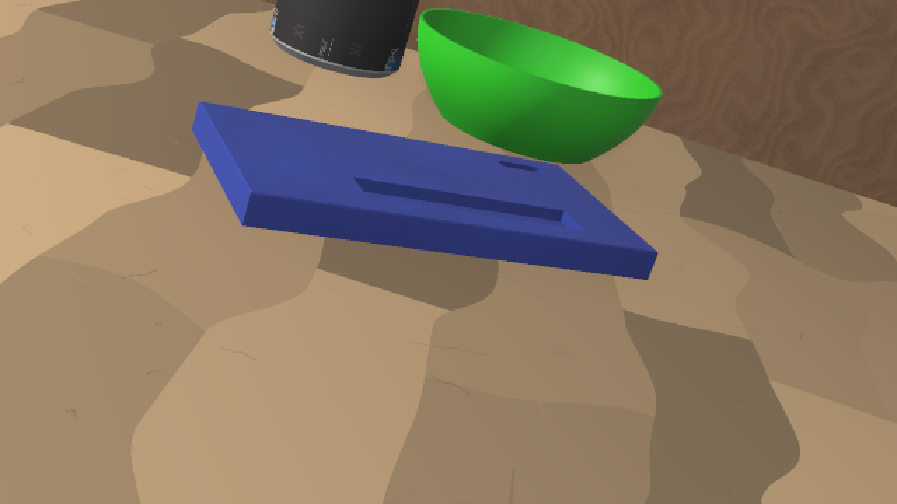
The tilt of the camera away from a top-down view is 70°.
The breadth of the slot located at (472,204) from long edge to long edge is 1.7 cm.
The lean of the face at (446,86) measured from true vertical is 29°.
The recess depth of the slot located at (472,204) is 0.4 cm.
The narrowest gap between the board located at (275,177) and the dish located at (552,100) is 2.7 cm.
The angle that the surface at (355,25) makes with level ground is 90°.
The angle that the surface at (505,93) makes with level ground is 72°.
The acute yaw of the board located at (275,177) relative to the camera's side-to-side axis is 22°.
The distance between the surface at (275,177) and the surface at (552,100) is 16.6 cm.
